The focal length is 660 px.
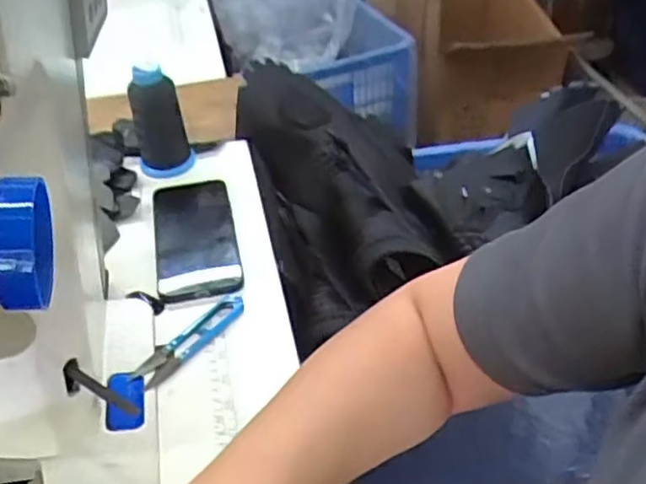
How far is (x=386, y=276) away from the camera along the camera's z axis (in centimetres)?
80.1

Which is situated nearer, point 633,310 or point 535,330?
point 633,310

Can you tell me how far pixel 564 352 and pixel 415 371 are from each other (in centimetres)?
10.2

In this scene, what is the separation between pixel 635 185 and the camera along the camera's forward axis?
0.295 metres

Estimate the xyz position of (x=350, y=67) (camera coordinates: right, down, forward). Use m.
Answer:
(0.084, -0.532, 2.028)

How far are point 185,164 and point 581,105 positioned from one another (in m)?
0.545

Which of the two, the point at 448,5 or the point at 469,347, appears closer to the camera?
the point at 469,347

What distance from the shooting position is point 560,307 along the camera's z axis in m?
0.331

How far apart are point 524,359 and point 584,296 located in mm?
56

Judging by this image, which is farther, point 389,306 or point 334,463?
point 389,306

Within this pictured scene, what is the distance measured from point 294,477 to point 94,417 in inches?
8.65

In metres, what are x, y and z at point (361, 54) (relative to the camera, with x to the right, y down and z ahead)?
(0.118, -0.578, 2.045)

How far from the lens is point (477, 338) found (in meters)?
0.375

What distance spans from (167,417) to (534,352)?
11.92 inches

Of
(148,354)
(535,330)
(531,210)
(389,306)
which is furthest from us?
(531,210)

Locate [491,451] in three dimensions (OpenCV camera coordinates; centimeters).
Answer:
(20.9, 26.0, 82.5)

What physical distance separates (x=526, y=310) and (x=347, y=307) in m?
0.435

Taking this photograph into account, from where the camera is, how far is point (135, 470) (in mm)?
475

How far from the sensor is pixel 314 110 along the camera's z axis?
3.232ft

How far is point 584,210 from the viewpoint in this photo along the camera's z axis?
32.8 centimetres

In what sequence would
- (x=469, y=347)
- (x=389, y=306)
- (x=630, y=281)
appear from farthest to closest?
(x=389, y=306)
(x=469, y=347)
(x=630, y=281)

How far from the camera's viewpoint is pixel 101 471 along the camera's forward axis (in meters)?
0.473

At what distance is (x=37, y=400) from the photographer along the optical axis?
1.406 ft
